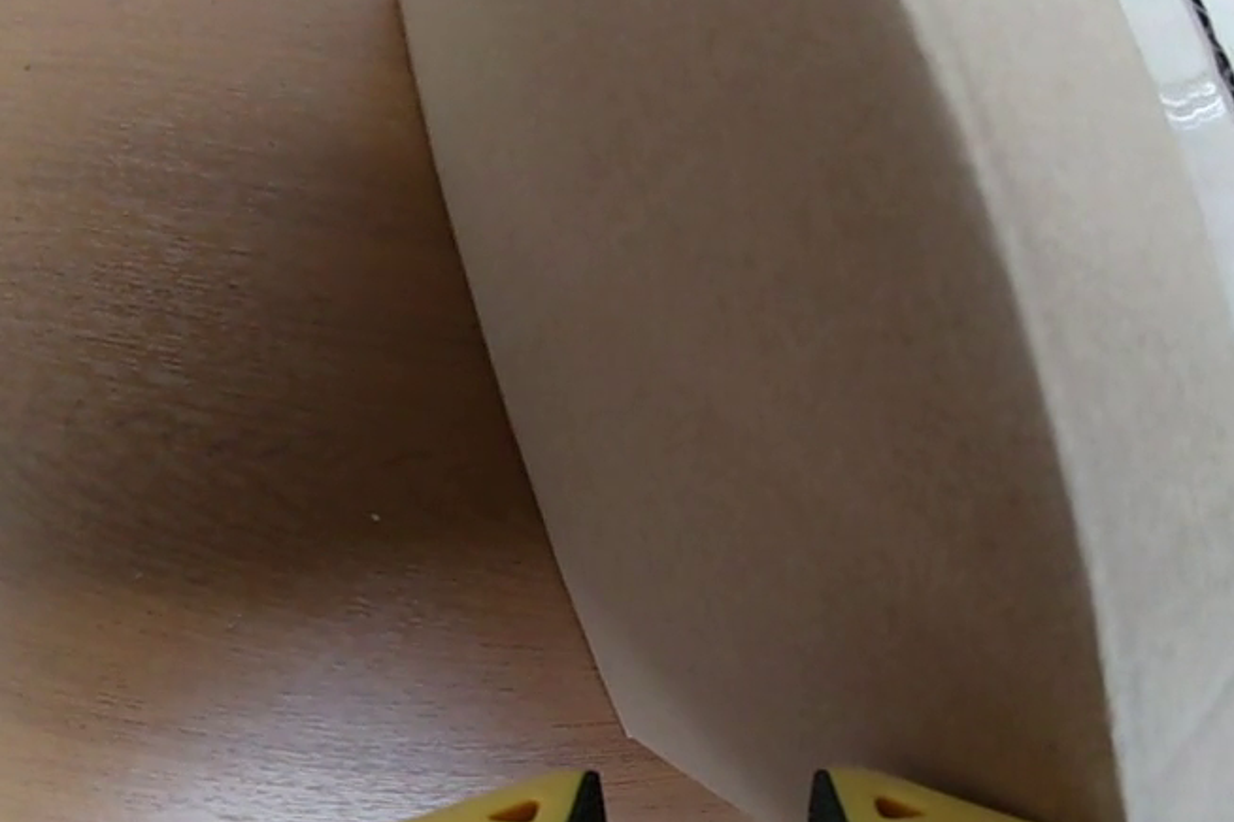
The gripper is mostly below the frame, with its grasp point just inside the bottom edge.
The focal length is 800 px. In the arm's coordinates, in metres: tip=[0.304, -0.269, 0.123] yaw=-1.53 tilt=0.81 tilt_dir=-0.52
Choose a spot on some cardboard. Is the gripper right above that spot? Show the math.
Cardboard: at (851, 178)
Going straight down, the gripper lands at: (500, 658)
Gap right in the picture ≈ -0.008 m (as if seen from straight overhead; perspective puts the point's pixel right of the landing spot)
Gap up in the picture ≈ 0.062 m
Picture right, in the arm's axes = (cos(yaw), sin(yaw)) = (cos(-1.53), sin(-1.53)) = (0.041, -0.999)
Picture up, in the arm's axes = (-sin(yaw), cos(yaw)) = (0.999, 0.041)
Move = gap right × picture right + gap up × picture up = -0.008 × (0.041, -0.999) + 0.062 × (0.999, 0.041) = (0.062, 0.011) m
Target = tip + move = (0.304, -0.269) + (0.062, 0.011) = (0.366, -0.258) m
Distance to move = √(0.062² + 0.011²) = 0.063 m
Lined up (within 0.02 m)? 0.063 ≥ 0.02, so no
